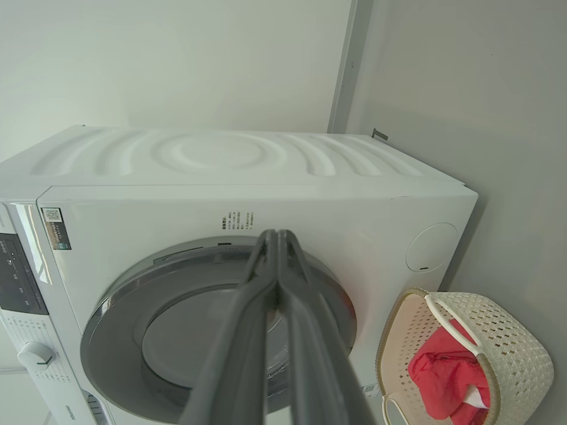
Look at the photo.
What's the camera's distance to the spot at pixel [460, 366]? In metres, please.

The spot at pixel [460, 366] sits about 0.423m away.

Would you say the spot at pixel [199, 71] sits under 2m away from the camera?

yes

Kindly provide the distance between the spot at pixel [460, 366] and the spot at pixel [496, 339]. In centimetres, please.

That's roughly 8.9cm.

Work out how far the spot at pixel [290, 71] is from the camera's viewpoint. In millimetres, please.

Somewhere near 780mm.

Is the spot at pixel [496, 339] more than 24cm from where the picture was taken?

yes

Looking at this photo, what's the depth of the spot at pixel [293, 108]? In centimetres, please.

It's roughly 85.3cm from the lens.

